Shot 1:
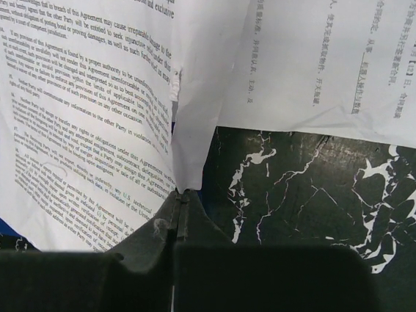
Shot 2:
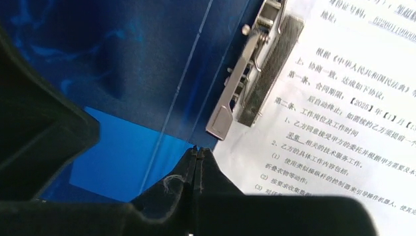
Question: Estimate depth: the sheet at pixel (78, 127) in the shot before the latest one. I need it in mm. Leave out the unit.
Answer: 216

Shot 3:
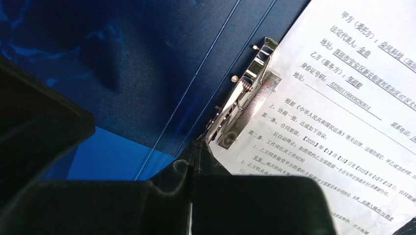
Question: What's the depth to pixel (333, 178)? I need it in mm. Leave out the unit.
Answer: 197

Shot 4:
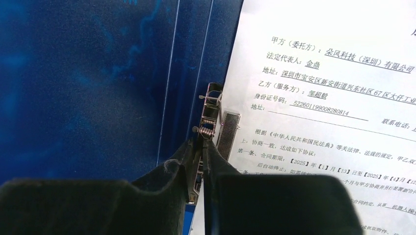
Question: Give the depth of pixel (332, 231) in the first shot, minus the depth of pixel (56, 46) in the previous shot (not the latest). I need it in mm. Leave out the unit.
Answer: 118

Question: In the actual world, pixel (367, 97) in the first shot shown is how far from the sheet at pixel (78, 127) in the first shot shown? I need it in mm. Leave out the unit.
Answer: 195

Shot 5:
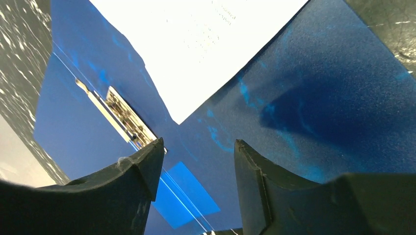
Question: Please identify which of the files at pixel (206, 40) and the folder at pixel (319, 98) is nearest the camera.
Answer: folder

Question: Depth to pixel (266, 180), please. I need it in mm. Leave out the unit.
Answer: 75

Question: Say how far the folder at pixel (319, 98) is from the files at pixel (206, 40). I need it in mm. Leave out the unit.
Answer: 84

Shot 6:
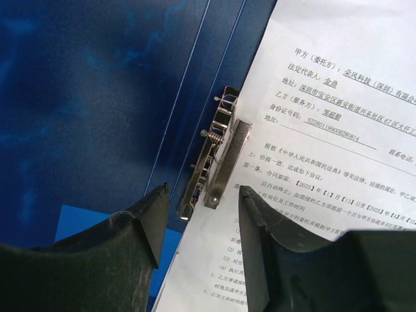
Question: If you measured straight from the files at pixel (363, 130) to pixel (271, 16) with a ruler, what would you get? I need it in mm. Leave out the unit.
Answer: 97

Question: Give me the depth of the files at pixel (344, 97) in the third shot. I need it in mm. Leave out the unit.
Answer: 158

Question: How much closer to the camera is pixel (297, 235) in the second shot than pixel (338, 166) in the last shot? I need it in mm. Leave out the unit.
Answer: 168

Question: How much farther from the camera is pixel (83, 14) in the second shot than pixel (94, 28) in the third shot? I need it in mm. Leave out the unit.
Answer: 37

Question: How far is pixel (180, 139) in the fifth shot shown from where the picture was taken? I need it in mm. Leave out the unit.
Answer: 221

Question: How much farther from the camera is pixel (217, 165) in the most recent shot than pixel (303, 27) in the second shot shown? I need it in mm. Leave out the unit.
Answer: 38

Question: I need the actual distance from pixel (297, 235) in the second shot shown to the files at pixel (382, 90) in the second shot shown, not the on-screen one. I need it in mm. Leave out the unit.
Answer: 173

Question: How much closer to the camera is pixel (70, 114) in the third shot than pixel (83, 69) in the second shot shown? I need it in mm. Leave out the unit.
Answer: 84

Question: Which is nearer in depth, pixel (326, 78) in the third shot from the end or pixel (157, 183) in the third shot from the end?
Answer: pixel (157, 183) in the third shot from the end

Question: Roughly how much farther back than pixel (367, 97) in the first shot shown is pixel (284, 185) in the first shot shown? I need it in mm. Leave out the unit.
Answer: 36

